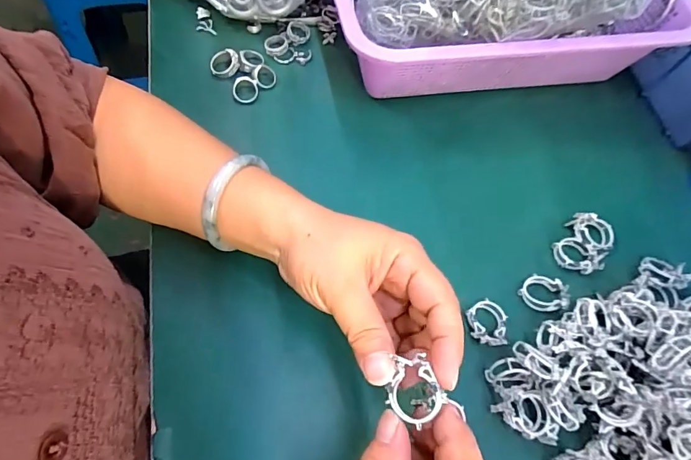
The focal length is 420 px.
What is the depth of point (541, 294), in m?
0.305
